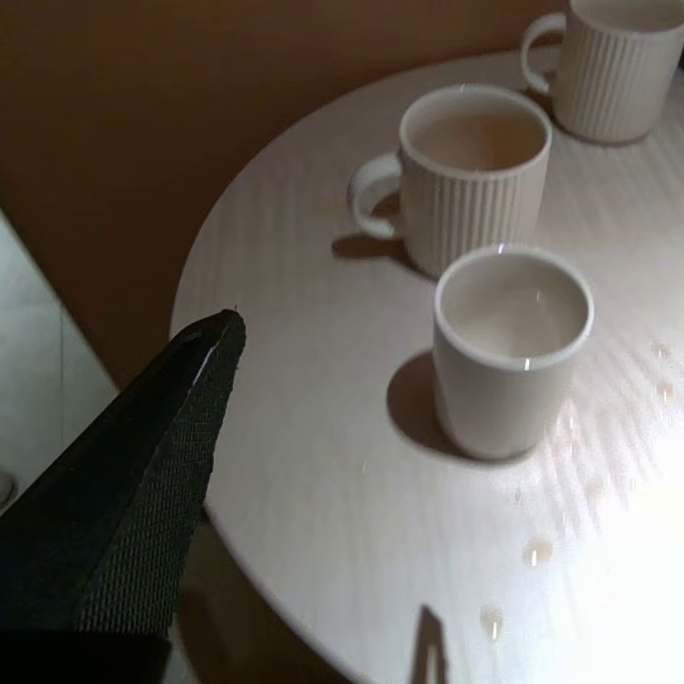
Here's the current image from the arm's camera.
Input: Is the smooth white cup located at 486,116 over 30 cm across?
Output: Nope
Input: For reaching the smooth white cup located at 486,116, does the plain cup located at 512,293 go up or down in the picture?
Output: Up
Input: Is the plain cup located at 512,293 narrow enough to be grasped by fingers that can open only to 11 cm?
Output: Yep
